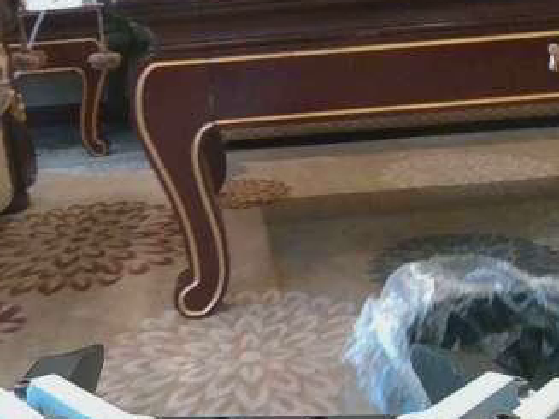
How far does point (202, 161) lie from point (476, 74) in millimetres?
426

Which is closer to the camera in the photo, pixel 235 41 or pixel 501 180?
pixel 235 41

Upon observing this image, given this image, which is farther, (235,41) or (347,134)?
(347,134)

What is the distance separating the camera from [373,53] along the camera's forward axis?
3.245 ft

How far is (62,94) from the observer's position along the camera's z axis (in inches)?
104.88

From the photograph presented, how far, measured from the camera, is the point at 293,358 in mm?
954

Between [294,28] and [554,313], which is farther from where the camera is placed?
[294,28]

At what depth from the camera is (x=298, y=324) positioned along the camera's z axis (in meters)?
1.051

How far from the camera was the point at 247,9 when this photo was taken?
3.088 feet

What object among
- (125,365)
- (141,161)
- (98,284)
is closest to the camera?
(125,365)

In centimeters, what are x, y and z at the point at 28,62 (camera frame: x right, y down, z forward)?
(-69.5, -40.7, 180.2)

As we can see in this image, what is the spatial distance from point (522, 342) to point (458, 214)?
1.004m

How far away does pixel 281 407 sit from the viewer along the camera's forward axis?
2.749 ft

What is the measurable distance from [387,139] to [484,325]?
181.0 cm

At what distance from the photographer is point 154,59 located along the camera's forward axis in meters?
0.956

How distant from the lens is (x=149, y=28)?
0.939 m

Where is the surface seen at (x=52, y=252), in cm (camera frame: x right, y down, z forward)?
(-48.9, 9.2, 141.1)

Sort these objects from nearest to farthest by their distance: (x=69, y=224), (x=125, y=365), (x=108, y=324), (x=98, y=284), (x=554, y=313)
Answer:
(x=554, y=313) < (x=125, y=365) < (x=108, y=324) < (x=98, y=284) < (x=69, y=224)

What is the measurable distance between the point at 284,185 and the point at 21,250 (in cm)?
71.5

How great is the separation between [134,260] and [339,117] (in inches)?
22.01

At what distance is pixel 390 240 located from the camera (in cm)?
137.9

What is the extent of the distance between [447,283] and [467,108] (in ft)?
1.901

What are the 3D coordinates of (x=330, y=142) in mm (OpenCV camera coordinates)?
(169, -225, 2300)
